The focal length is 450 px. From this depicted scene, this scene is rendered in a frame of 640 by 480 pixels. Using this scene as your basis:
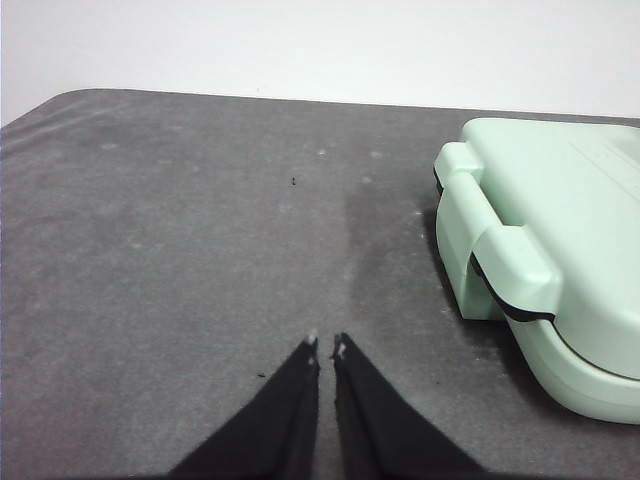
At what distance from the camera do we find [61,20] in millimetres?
624

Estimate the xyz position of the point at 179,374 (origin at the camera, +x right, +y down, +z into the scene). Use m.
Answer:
(-0.084, 0.076, 0.257)

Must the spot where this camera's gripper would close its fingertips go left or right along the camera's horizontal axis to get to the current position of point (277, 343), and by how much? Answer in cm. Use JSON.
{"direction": "left", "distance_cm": 3.2}

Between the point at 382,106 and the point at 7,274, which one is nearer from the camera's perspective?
the point at 7,274

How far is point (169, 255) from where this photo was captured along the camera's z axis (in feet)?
1.141

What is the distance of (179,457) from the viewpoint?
0.217 metres

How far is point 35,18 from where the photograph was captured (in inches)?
24.49

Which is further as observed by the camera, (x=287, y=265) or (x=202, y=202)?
(x=202, y=202)

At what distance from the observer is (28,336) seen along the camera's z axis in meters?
0.273

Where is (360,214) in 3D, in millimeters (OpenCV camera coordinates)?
(30, -24, 415)

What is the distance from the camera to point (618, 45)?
0.661m

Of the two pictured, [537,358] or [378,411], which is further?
[537,358]

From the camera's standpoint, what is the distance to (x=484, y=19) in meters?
0.640

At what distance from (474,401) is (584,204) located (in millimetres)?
128

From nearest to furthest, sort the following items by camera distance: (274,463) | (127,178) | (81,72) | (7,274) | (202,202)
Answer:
1. (274,463)
2. (7,274)
3. (202,202)
4. (127,178)
5. (81,72)

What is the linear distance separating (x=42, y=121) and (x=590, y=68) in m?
0.760

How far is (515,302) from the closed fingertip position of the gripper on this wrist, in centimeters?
13.9

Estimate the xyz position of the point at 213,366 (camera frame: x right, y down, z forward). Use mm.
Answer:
(-66, 73, 262)

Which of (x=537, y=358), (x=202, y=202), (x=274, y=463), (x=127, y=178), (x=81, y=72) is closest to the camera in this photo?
(x=274, y=463)

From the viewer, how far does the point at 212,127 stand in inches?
22.67

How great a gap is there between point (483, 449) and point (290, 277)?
6.61 inches

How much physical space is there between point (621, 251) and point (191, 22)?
610mm

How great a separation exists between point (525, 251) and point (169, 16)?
595mm

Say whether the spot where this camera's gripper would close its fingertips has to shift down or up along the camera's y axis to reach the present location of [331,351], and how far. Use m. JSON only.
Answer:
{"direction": "down", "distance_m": 0.038}

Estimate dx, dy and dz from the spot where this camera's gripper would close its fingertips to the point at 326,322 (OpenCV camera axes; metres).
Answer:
(-0.002, 0.024, 0.174)

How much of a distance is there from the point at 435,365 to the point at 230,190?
261mm

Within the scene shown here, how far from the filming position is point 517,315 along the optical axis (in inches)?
9.05
